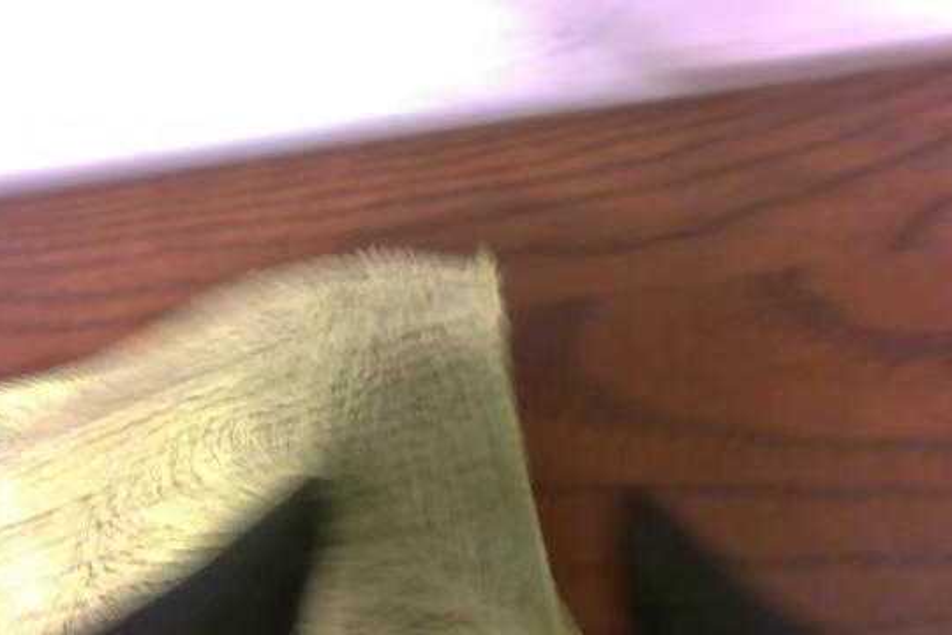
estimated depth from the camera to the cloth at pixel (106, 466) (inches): 6.0
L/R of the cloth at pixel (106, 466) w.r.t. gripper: left
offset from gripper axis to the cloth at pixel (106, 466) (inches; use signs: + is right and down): [-3.8, 1.1]
